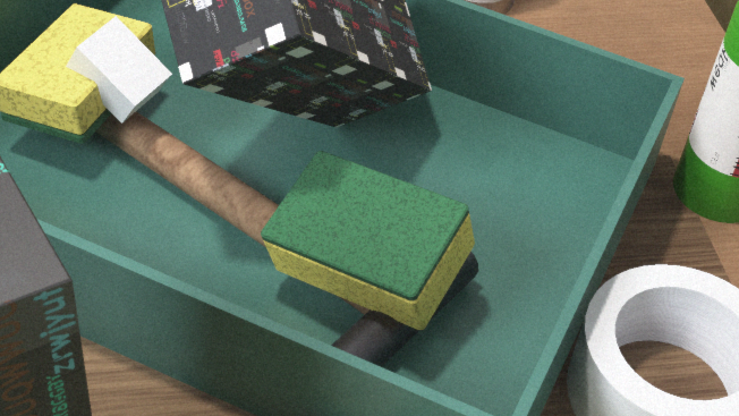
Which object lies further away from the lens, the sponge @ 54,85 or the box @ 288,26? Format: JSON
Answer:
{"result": "sponge"}
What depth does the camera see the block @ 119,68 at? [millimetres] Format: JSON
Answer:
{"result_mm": 704}
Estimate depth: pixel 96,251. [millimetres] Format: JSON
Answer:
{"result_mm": 602}
